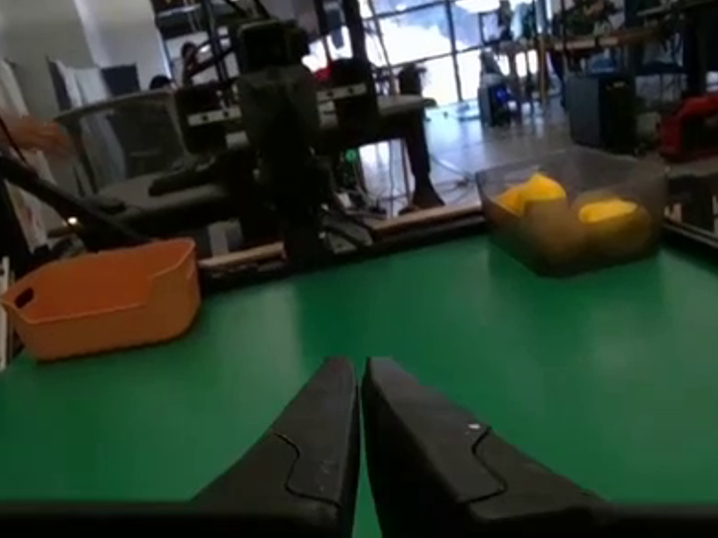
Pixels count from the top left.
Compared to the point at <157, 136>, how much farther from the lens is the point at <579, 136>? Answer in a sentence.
The camera's distance to the point at <579, 136> is greater than its distance to the point at <157, 136> by 2.97 metres.
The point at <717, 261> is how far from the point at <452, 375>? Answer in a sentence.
In the real scene, the point at <452, 375> and the point at <717, 261> are separated by 0.29 metres, point to point.
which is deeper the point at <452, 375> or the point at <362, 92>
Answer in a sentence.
From the camera's viewpoint, the farther of the point at <452, 375> and the point at <362, 92> is the point at <362, 92>.
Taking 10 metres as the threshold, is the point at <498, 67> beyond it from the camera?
no
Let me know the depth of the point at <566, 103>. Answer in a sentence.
The point at <566, 103> has a depth from the camera of 5.00 metres.
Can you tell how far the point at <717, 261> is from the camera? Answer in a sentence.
From the lens, the point at <717, 261> is about 0.57 metres away.
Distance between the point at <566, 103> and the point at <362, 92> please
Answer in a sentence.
The real-world distance between the point at <566, 103> and the point at <362, 92> is approximately 4.86 metres.
